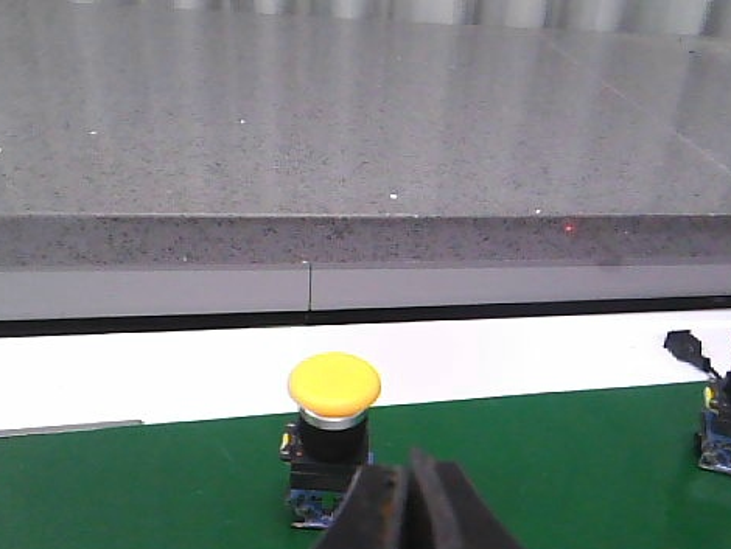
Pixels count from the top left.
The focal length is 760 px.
Not the length, the width: how wide is the yellow button at x=335, y=384? I'd estimate 37 mm.
How far does the yellow button at x=335, y=384 lie from the point of view of this shot? The yellow button at x=335, y=384 sits about 304 mm away.
